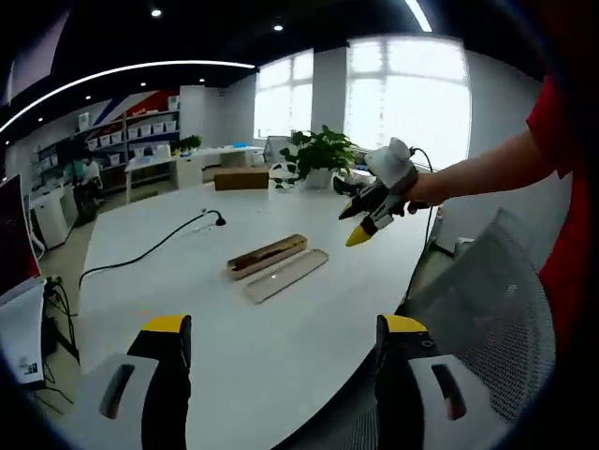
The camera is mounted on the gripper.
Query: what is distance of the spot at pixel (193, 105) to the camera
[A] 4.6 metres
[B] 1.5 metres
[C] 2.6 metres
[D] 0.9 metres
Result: [A] 4.6 metres
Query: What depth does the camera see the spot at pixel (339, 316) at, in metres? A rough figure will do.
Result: 0.4 metres
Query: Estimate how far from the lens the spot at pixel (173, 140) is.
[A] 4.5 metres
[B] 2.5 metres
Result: [A] 4.5 metres
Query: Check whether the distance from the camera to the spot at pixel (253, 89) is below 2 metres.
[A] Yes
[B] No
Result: [B] No
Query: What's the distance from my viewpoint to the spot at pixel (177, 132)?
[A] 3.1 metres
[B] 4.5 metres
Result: [B] 4.5 metres
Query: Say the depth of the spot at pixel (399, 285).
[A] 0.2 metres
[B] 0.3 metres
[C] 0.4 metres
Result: [C] 0.4 metres
